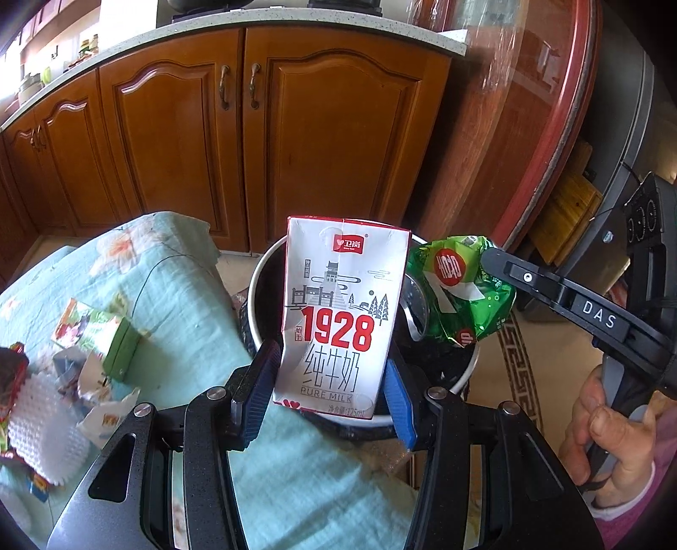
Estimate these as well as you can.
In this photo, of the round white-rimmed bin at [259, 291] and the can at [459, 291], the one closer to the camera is the can.
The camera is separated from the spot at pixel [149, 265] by 0.223 metres.
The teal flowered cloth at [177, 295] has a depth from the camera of 0.207 metres.
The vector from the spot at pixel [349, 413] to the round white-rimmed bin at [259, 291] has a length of 0.130 metres.
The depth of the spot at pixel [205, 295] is 0.220 metres.
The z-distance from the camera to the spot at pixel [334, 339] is 0.101 metres.
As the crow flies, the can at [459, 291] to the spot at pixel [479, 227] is 0.368 metres.
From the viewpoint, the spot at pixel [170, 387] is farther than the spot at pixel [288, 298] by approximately 0.056 metres.
